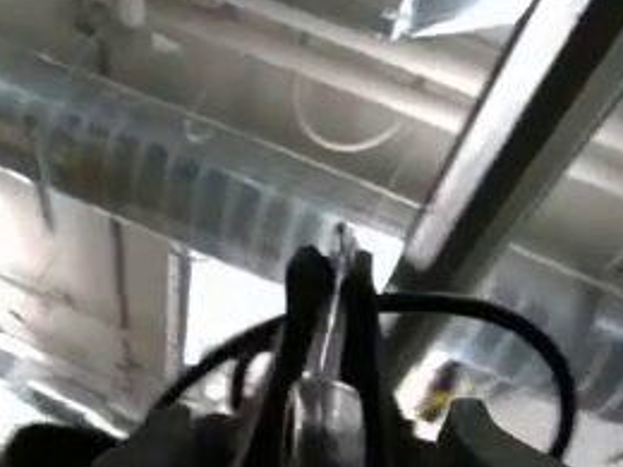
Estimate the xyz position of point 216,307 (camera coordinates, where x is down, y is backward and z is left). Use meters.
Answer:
(0.347, -3.568, 0.444)

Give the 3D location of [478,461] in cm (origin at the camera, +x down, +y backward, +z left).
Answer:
(2.6, -8.7, -1.9)

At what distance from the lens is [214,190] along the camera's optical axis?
8.222 feet

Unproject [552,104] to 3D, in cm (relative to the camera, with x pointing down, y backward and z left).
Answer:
(-22.6, -144.8, -42.5)

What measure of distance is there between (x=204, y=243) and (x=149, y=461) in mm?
2596

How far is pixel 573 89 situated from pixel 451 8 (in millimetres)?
387

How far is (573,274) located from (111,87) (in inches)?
63.15

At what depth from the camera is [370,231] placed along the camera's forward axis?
95.47 inches

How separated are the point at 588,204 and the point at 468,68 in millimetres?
622

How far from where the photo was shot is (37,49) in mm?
2645

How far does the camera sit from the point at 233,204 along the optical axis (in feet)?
8.256

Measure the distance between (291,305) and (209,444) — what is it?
59 mm

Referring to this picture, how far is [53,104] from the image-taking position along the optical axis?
2524 millimetres

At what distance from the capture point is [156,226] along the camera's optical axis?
2676 millimetres

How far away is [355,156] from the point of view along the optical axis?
8.141ft

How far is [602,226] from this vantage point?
244.5 cm

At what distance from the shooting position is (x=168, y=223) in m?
2.647
